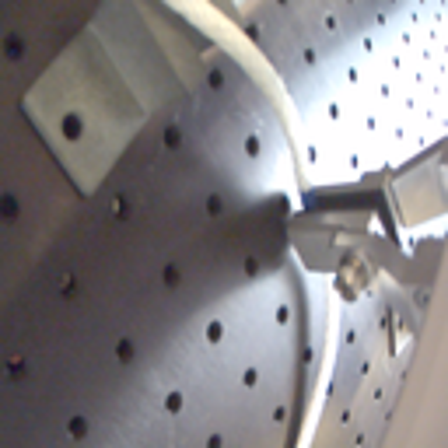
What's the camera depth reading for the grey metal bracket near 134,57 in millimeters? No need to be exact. 98 mm
